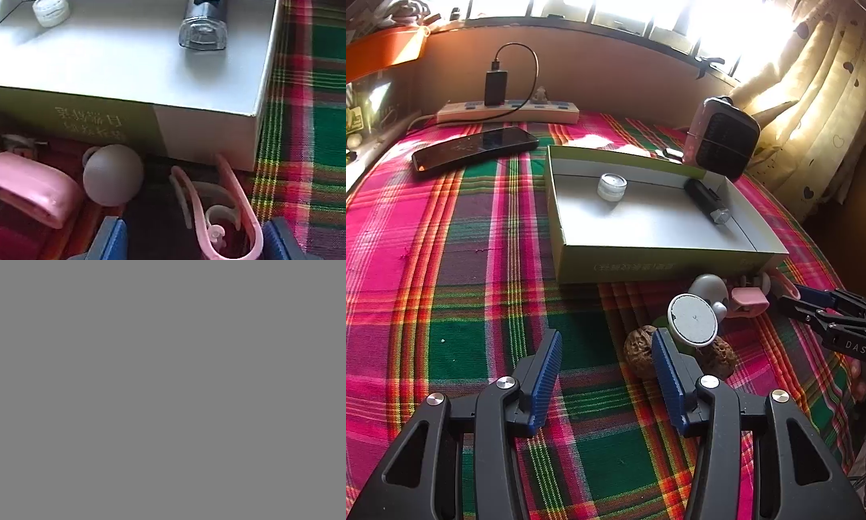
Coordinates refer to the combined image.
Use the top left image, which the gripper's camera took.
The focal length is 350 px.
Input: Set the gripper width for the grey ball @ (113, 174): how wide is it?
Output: 2.5 cm
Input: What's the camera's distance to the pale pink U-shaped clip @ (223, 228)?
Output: 12.7 cm
